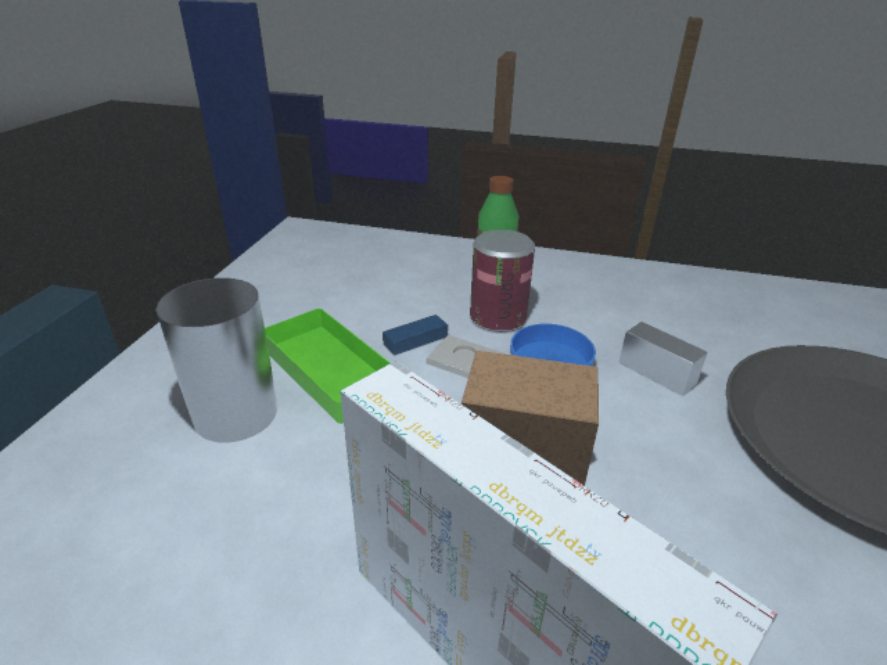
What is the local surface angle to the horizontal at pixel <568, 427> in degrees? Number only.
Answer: 90
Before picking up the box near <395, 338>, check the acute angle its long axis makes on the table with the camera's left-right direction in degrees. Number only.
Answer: 33
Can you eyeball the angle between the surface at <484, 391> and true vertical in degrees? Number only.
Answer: 90
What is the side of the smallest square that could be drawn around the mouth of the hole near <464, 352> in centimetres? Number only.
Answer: 2.7
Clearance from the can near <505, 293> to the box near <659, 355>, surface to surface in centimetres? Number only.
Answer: 12.7
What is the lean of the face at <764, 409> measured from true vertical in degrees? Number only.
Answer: 90
